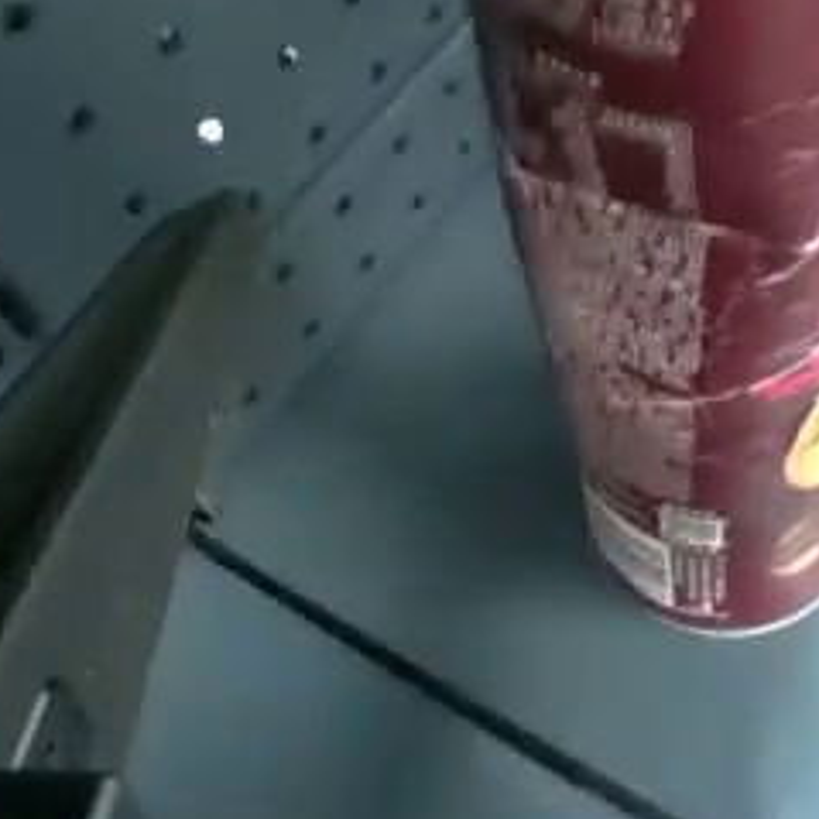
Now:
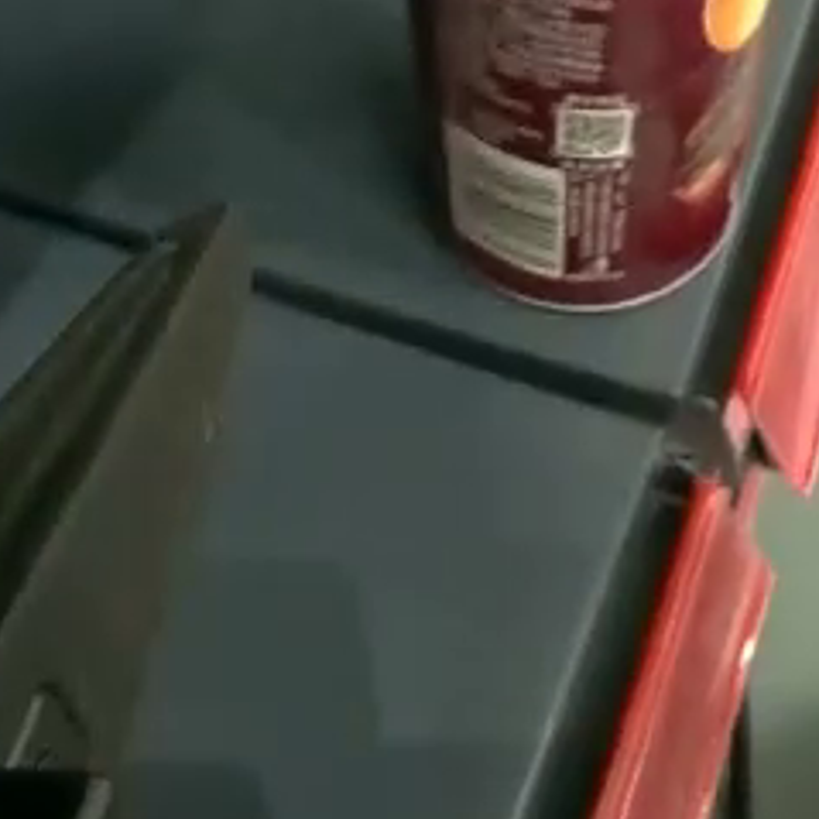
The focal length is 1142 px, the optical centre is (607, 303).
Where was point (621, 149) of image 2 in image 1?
moved
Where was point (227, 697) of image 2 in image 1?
out of view
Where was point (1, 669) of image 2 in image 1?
on the gripper
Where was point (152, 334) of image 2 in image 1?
on the gripper
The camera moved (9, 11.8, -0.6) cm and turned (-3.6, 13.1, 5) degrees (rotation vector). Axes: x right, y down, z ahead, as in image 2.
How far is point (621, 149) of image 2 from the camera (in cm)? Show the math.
In image 1: it moved, so can't triangulate
Estimated depth ≈ 19.7 cm
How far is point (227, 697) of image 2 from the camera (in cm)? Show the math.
In image 1: out of view, so can't triangulate
Estimated depth ≈ 19.1 cm
